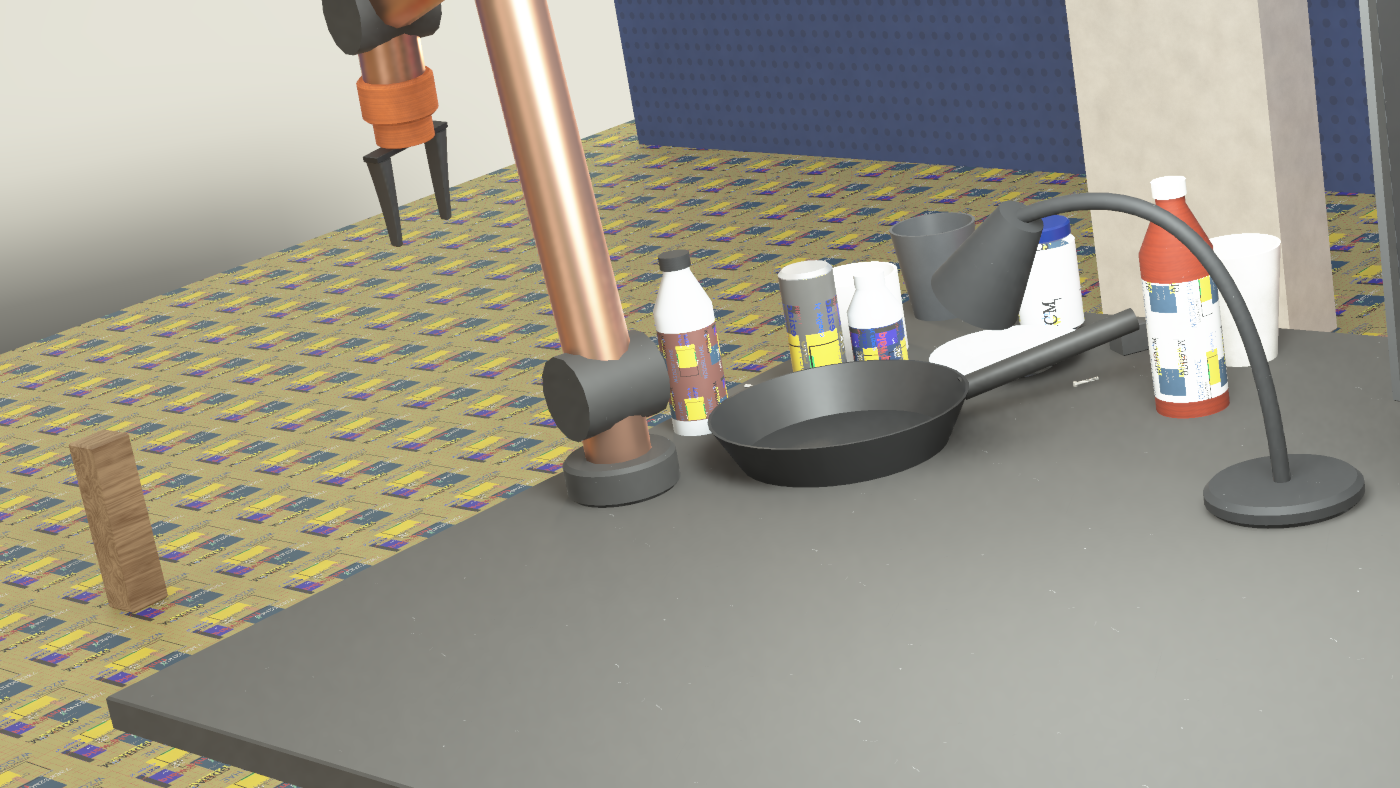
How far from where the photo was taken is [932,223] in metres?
2.679

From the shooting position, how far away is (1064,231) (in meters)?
2.494

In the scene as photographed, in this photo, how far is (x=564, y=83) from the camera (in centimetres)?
220.8

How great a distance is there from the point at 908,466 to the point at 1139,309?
10.110 ft

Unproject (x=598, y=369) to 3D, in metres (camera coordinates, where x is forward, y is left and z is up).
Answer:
(2.228, 0.090, 0.022)

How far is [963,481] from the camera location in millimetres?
2170

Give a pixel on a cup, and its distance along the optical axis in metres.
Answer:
(927, 254), 2.606 metres

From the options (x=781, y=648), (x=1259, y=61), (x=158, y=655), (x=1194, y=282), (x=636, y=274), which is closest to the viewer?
(x=781, y=648)

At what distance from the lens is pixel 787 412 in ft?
7.817

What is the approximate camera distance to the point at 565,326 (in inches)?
88.01

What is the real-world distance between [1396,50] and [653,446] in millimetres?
770

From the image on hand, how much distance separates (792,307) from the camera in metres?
2.402

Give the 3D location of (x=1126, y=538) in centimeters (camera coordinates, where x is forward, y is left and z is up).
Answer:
(198.9, -33.6, -11.4)

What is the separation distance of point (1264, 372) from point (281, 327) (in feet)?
15.804

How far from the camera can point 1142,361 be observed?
7.876 feet

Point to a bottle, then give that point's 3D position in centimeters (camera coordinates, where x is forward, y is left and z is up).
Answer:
[1181,315], at (220.0, -42.0, 6.8)

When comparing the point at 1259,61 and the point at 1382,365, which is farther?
the point at 1259,61

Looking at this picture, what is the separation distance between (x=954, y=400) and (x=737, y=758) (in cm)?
65.3

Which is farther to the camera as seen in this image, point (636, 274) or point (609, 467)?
point (636, 274)
